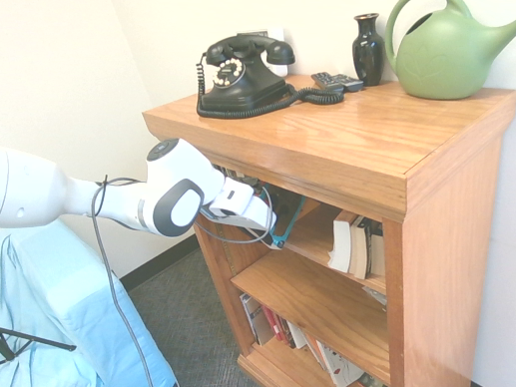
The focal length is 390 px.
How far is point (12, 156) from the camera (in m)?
0.499
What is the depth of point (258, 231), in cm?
87.3
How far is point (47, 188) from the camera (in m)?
0.521
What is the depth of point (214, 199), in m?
0.758
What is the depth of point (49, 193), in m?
0.524
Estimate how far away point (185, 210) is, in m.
0.689
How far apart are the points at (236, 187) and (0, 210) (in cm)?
37.9
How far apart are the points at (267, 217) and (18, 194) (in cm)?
41.5
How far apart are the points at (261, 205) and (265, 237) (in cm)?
14.5
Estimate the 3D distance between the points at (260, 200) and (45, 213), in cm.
36.6
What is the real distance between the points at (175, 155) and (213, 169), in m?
0.086
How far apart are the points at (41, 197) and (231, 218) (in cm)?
38.0
